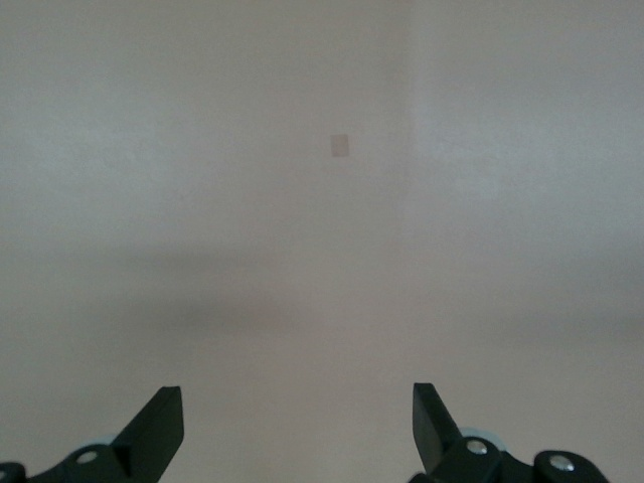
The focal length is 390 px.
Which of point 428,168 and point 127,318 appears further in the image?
point 127,318

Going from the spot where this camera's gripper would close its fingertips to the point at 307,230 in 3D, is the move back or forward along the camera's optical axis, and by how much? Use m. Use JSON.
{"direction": "forward", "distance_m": 0.396}

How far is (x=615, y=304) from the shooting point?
0.560m

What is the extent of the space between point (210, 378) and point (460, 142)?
0.503 m

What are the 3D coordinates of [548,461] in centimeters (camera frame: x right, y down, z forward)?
(5.6, 5.4, 9.6)

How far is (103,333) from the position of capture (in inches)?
23.12

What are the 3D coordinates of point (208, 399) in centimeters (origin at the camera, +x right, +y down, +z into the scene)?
(-17.8, 23.6, 59.5)

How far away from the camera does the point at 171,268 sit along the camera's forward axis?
573mm

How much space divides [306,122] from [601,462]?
67.2cm

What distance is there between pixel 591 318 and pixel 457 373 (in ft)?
0.687

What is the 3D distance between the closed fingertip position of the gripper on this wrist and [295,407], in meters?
0.467

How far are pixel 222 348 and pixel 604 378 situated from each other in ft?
1.868

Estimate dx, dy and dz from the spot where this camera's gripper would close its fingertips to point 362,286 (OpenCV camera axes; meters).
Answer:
(0.065, -0.004, 0.403)

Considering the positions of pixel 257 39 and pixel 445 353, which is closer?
pixel 257 39

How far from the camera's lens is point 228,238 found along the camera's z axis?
1.855 ft

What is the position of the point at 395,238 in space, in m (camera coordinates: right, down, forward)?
(0.101, -0.010, 0.558)

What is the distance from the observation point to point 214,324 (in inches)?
22.87

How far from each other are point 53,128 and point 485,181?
0.618 meters

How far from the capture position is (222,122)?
54.6cm

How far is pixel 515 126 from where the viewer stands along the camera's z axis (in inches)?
21.08

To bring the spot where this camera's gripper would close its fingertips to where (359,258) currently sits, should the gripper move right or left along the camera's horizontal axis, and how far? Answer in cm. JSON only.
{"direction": "right", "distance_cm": 6.0}

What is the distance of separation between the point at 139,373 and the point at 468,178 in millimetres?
568

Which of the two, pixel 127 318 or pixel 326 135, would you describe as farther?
pixel 127 318

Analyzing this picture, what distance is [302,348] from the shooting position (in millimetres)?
581

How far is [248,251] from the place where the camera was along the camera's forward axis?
56.7 cm
